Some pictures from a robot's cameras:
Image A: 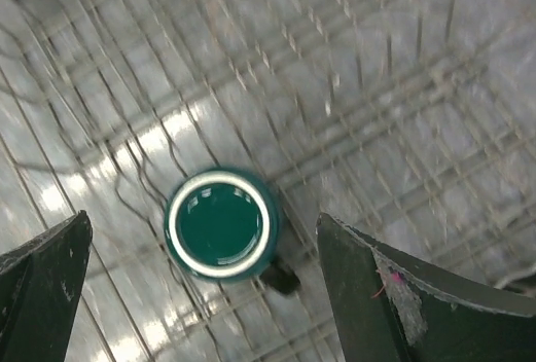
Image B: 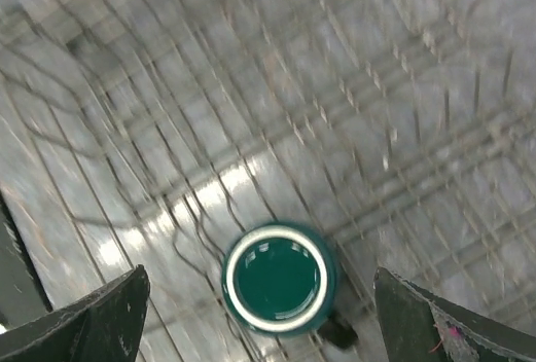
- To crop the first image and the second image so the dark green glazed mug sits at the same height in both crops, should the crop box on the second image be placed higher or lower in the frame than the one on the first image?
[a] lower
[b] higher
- [a] lower
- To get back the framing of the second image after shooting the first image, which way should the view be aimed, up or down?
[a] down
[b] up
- [b] up
